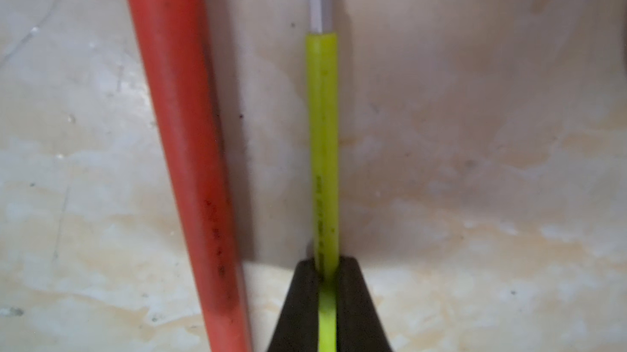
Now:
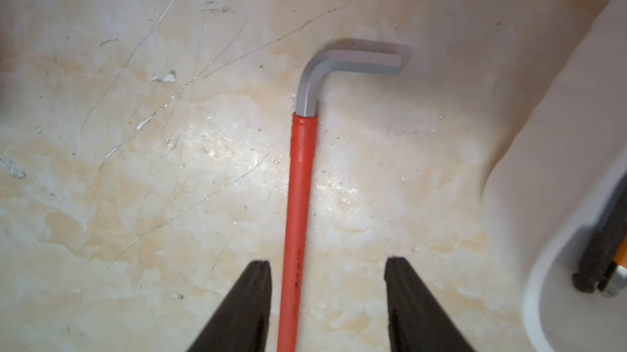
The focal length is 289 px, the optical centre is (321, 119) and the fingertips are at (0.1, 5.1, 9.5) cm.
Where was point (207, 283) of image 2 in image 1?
[57, 282]
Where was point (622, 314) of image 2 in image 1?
out of view
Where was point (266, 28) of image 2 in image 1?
out of view
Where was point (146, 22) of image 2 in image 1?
out of view
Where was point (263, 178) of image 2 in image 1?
[90, 37]
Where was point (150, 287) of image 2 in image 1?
out of view
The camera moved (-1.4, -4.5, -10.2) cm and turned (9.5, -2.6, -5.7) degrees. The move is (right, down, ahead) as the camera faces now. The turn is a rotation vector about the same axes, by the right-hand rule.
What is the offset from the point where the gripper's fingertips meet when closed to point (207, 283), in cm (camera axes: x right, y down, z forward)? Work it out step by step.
Same point in image 1: (57, 282)
Lens distortion: small
Corrected for the turn = (57, 282) rotated by (-9.5, 2.6, 5.7) degrees = (36, 313)
Shift in x = 36 − 207 = -171 px
Pixels from centre = 36 − 321 = -285 px
Depth = (focal length × move right − pixels from centre × move ahead) ÷ shift = (289 × (-1.4) − (-285) × (-10.2)) ÷ (-171) = (-404.6 − 2907) ÷ (-171) = -3311.6 ÷ (-171) = 19.4 cm
Right of the camera ≈ -7.7 cm
Down from the camera ≈ 10.2 cm
From the fingertips = (right, down, depth) − fingertips = (-7.7, 10.2, 19.4) − (0.1, 5.1, 9.5) = (-7.8, 5.1, 9.9) cm
Between the fingers? no
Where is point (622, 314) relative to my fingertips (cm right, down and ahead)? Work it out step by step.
Same point in image 1: out of view, so can't triangulate
Depth by eye ≈ 17.5 cm
Right of the camera ≈ 18.3 cm
Down from the camera ≈ 11.1 cm
From the fingertips = (right, down, depth) − fingertips = (18.3, 11.1, 17.5) − (0.1, 5.1, 9.5) = (18.2, 6.0, 8.0) cm
Between the fingers? no
